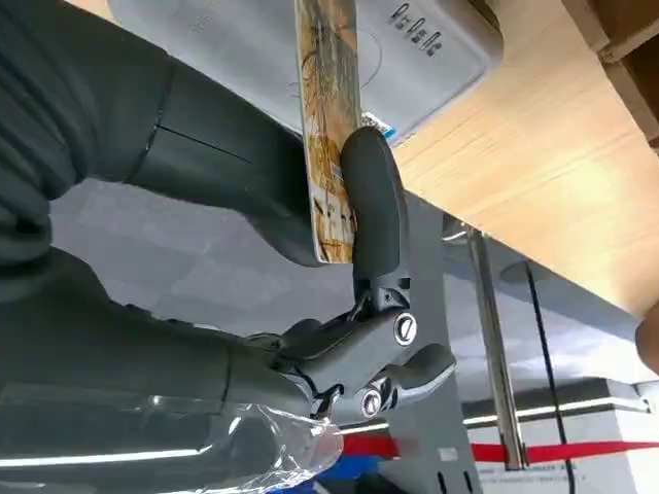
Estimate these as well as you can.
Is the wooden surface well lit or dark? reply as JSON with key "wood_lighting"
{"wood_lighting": "well lit"}
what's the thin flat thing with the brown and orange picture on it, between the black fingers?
It looks like a thin card or booklet with a printed picture, seen nearly edge-on.
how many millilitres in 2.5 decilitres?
2.5 decilitres is 250 millilitres.
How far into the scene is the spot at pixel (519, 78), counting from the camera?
21.8 cm.
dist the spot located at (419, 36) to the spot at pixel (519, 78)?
8.5 cm.
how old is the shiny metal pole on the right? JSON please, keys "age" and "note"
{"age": null, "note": "can't tell the pole's age from a photo"}
